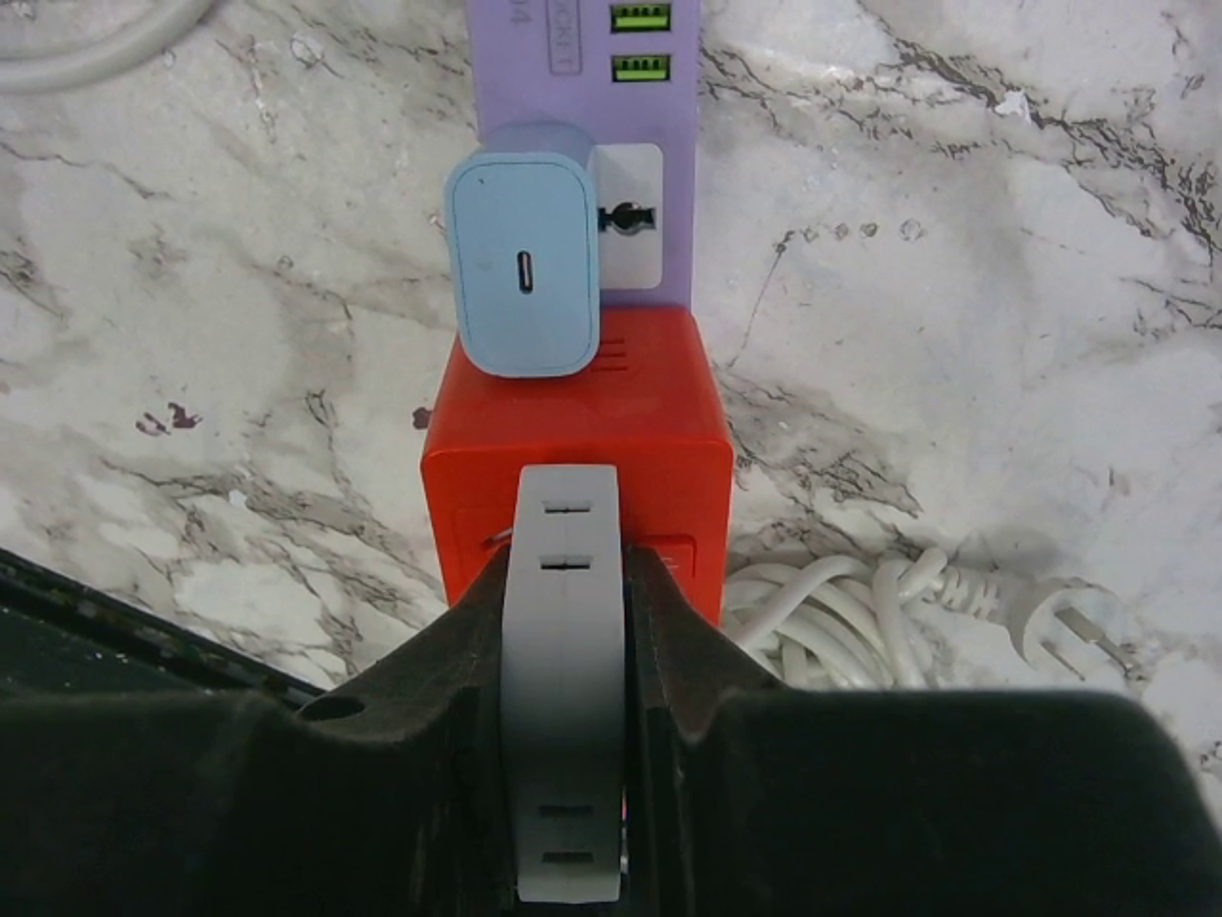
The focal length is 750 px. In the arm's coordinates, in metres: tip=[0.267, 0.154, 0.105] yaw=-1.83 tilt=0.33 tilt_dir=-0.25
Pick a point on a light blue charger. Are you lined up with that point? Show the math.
Light blue charger: pixel (520, 199)
Going straight down, the gripper lands at: (587, 562)
Gap right in the picture ≈ -0.010 m
Gap up in the picture ≈ 0.066 m
Picture right, in the arm's axes = (cos(yaw), sin(yaw)) = (cos(-1.83), sin(-1.83)) = (-0.256, -0.967)
Picture up, in the arm's axes = (-sin(yaw), cos(yaw)) = (0.967, -0.256)
Move = gap right · picture right + gap up · picture up = -0.010 · (-0.256, -0.967) + 0.066 · (0.967, -0.256) = (0.066, -0.007) m
Target = tip + move = (0.267, 0.154) + (0.066, -0.007) = (0.333, 0.147) m
Distance to move = √(0.066² + (-0.007)²) = 0.066 m
Lined up (within 0.02 m)? 0.066 ≥ 0.02, so no
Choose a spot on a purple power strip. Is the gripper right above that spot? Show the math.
Purple power strip: pixel (541, 52)
Going straight down, the gripper lands at: (587, 562)
Gap right in the picture ≈ -0.009 m
Gap up in the picture ≈ 0.087 m
Picture right, in the arm's axes = (cos(yaw), sin(yaw)) = (cos(-1.83), sin(-1.83)) = (-0.256, -0.967)
Picture up, in the arm's axes = (-sin(yaw), cos(yaw)) = (0.967, -0.256)
Move = gap right · picture right + gap up · picture up = -0.009 · (-0.256, -0.967) + 0.087 · (0.967, -0.256) = (0.086, -0.014) m
Target = tip + move = (0.267, 0.154) + (0.086, -0.014) = (0.353, 0.140) m
Distance to move = √(0.086² + (-0.014)²) = 0.087 m
Lined up (within 0.02 m)? 0.087 ≥ 0.02, so no
